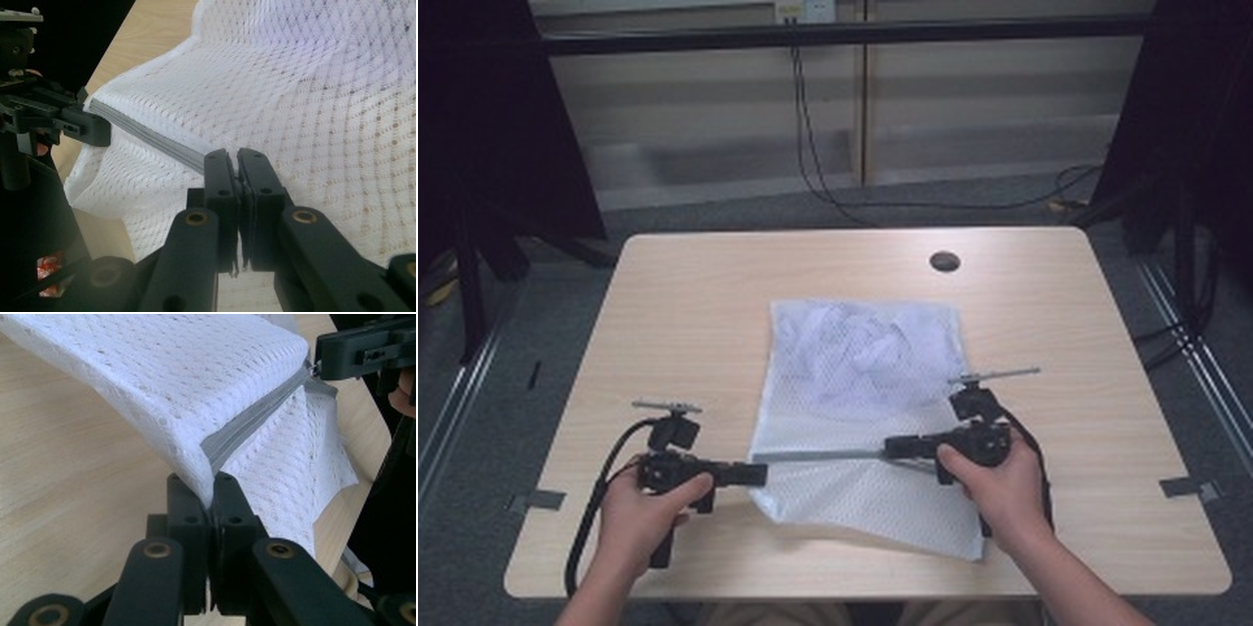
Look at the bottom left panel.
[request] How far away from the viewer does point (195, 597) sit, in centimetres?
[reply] Looks like 7.8 centimetres.
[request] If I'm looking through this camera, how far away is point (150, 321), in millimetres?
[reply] The depth is 163 millimetres.
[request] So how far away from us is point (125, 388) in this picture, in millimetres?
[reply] It's 97 millimetres away.
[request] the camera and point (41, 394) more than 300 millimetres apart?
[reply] Nope.
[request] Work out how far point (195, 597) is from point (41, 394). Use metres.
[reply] Looks like 0.107 metres.
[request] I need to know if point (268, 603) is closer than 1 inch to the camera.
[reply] Nope.
